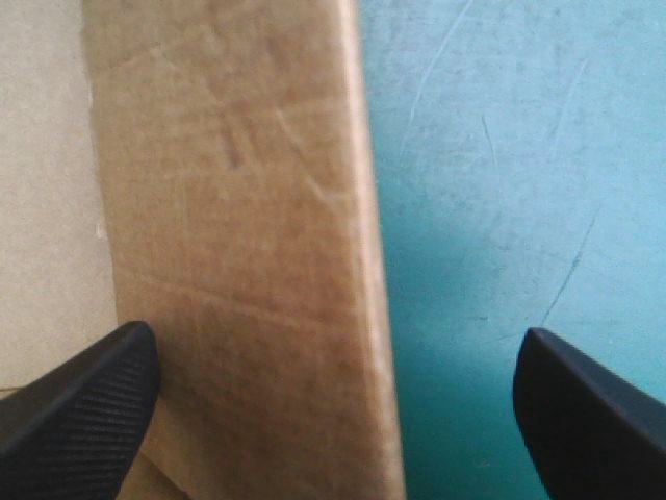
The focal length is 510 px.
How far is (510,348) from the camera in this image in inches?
7.21

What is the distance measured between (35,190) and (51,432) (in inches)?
5.02

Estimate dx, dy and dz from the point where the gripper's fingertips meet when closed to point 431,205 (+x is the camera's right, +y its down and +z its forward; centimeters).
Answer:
(3.3, -3.9, 5.5)

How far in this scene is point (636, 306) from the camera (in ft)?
0.587

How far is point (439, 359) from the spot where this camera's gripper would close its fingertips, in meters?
0.075

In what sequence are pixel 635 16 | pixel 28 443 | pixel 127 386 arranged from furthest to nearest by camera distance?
1. pixel 635 16
2. pixel 127 386
3. pixel 28 443

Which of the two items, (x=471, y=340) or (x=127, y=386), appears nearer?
(x=127, y=386)

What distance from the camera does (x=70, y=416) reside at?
0.085m

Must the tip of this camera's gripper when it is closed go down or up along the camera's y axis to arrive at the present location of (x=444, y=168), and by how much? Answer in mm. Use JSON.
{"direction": "up", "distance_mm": 52}

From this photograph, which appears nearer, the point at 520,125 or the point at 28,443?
the point at 28,443

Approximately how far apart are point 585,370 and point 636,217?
99 millimetres

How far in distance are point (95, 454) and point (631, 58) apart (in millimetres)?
184

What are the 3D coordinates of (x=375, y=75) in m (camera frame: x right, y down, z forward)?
(0.015, -0.050, 0.173)

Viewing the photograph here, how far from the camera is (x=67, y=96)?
0.177 m

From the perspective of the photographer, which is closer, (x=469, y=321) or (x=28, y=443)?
(x=28, y=443)

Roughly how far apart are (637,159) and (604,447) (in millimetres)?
117

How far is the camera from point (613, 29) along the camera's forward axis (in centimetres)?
16.7

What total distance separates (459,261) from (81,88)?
0.468 ft

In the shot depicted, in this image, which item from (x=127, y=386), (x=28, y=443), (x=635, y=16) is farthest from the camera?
(x=635, y=16)

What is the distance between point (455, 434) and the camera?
189mm

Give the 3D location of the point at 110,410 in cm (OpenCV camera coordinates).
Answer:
(-4.2, 3.5, 9.9)

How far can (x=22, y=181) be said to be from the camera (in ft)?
0.597

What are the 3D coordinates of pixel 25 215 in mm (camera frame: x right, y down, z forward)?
(-108, -4, 184)

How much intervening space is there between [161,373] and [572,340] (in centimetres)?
13.7

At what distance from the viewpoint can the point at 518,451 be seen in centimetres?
18.8

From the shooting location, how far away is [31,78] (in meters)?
0.177

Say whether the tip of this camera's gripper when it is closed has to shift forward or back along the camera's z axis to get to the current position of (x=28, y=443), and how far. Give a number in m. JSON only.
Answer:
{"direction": "back", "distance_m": 0.049}
